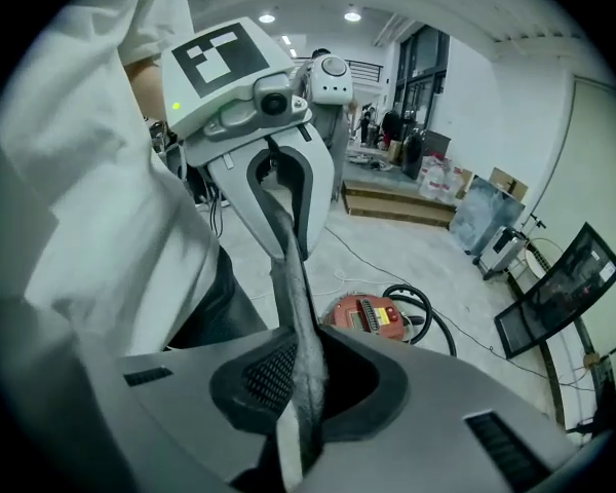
please estimate depth for the black hose at (425, 305)
Reply in plain English.
About 29.1 inches from the camera.
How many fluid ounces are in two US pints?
32 fluid ounces
Under 40 inches from the camera, the vacuum cleaner at (370, 313)?
Yes.
Using depth, how far is the black hose at (425, 305) from the vacuum cleaner at (370, 313)? Reply in plain English.
I'd say 22.7 inches.
Estimate the extra distance from the camera to the spot at pixel (251, 264) compared with the spot at pixel (324, 183). Reply in plain English.
by 41.5 inches
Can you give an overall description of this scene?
The view is from a gripper inside a workshop-like room with white walls and a pale floor. A second gripper with a square black-and-white marker is just ahead, and a strip of grey material runs between the two. A person in a white top is close by on the left, with a red machine, cables and assorted clutter further back.
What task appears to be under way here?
Two grippers seem to be holding a strip of soft grey material between them.
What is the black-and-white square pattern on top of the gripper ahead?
A fiducial marker
